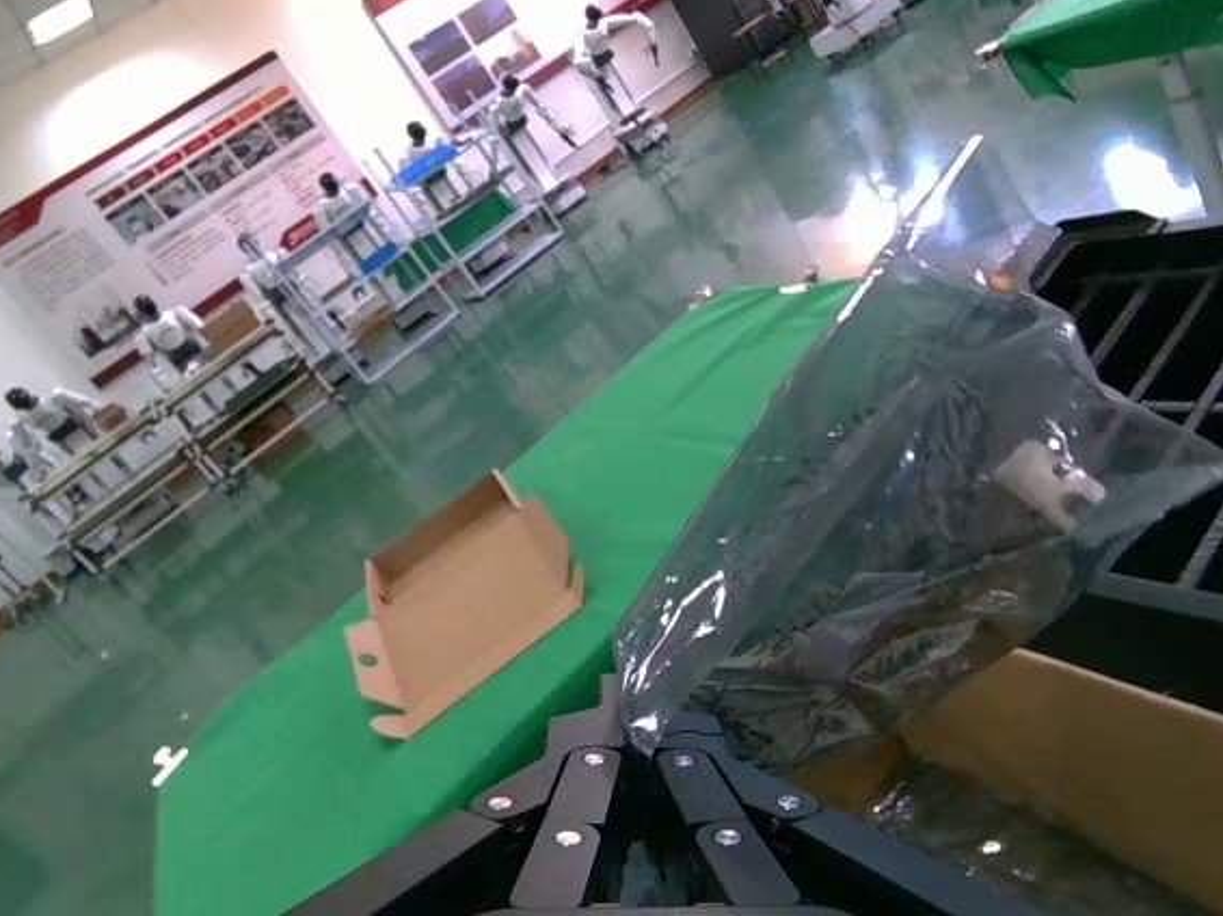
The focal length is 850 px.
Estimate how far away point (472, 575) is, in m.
1.111
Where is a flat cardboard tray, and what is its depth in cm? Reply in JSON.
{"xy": [461, 603], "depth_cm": 107.0}
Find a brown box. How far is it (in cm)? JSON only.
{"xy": [1135, 765], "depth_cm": 34.5}
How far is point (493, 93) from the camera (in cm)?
911.2
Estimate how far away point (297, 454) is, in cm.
655.9
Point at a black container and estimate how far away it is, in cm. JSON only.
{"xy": [1185, 301], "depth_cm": 55.5}
